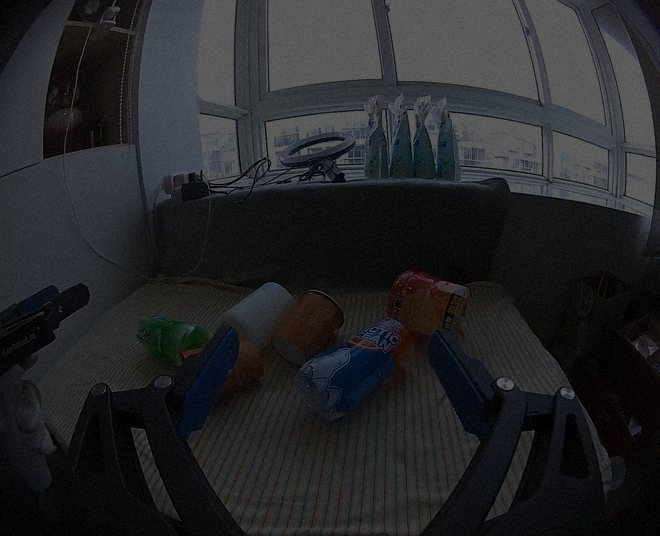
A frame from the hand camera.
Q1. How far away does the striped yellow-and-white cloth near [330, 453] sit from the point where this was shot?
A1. 18.3 cm

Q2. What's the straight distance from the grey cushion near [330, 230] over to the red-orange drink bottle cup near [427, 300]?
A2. 25.0 cm

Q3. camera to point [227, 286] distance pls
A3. 52.3 cm

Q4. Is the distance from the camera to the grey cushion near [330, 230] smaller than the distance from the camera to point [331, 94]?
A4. Yes

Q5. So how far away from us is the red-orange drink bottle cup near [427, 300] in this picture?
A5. 29.5 cm

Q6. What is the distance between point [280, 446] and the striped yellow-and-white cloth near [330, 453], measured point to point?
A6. 4.8 cm

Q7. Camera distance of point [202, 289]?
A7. 51.9 cm

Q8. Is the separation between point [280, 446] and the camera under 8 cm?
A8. No

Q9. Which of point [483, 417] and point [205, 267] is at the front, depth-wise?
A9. Point [483, 417]

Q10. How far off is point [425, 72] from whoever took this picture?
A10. 93.0 cm

